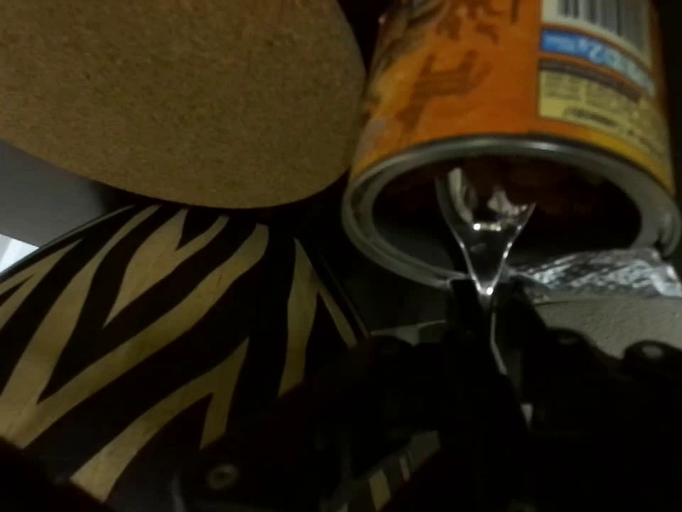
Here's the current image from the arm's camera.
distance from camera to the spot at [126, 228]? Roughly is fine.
The camera is 0.28 m from the spot at [126, 228].
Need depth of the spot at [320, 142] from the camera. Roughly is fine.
Roughly 0.20 m.
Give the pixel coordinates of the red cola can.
I can't find the red cola can in this picture.
